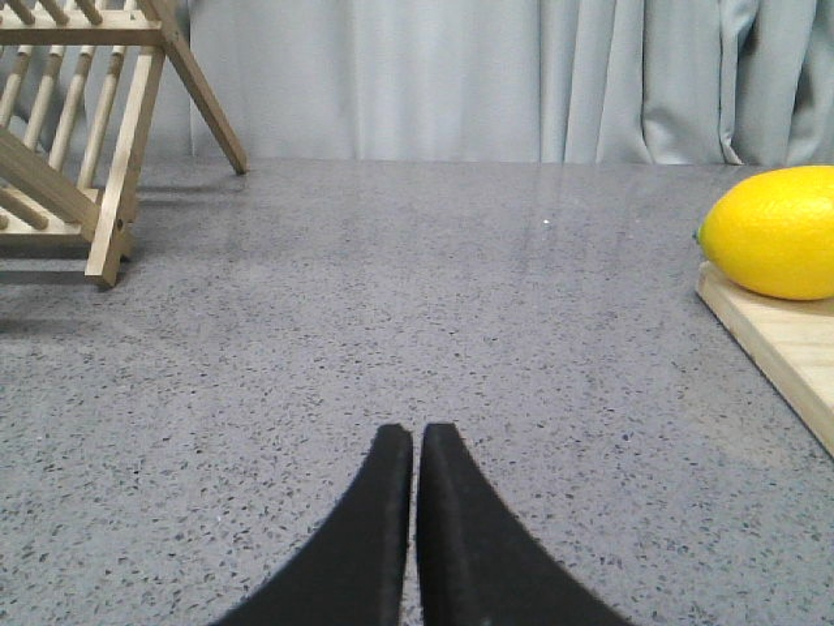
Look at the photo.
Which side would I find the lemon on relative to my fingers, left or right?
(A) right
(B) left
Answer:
(A) right
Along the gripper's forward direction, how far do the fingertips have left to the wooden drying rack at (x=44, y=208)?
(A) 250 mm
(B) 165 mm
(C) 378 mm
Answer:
(A) 250 mm
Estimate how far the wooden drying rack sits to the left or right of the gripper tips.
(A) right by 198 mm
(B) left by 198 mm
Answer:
(B) left by 198 mm
